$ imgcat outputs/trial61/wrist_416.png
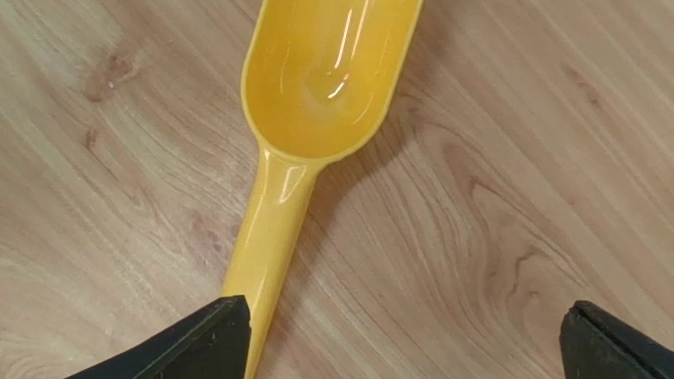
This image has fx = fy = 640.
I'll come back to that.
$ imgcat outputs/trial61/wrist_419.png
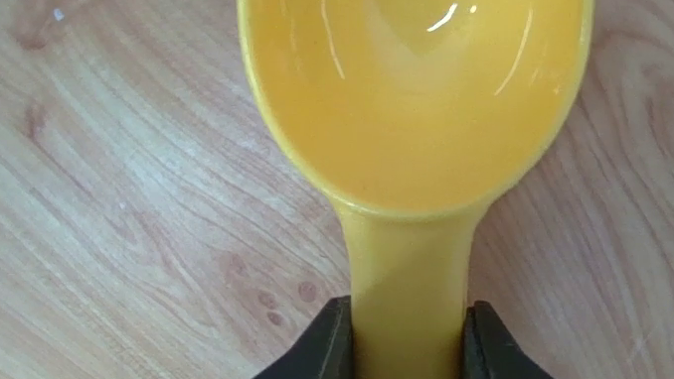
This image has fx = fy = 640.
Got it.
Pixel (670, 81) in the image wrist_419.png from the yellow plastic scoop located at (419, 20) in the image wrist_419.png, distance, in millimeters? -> 64 mm
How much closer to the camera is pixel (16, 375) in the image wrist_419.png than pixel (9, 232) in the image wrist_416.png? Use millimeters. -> 124 mm
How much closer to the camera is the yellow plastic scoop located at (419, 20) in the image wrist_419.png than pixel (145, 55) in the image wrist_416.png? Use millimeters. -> 188 mm
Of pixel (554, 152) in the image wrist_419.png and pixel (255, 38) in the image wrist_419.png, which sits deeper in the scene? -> pixel (554, 152) in the image wrist_419.png
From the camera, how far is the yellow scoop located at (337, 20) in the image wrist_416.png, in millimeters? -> 266 mm
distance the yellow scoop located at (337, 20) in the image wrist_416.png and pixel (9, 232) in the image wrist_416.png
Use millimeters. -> 176 mm
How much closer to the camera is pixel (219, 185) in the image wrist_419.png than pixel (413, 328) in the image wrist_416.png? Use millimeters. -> 123 mm
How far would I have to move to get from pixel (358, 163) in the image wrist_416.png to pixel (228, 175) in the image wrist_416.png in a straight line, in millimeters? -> 59 mm
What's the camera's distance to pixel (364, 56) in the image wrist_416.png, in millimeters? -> 268 mm
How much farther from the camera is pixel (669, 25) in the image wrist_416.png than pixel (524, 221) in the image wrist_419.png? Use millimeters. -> 140 mm
